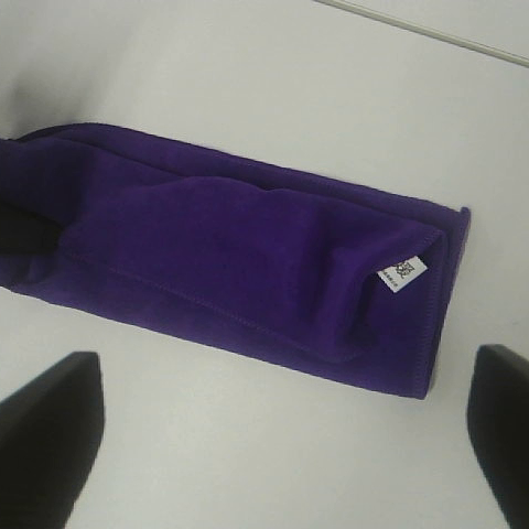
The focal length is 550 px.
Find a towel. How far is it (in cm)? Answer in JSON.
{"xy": [229, 259], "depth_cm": 34.7}
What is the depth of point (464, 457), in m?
0.311
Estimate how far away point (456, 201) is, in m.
0.329
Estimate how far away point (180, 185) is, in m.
0.353
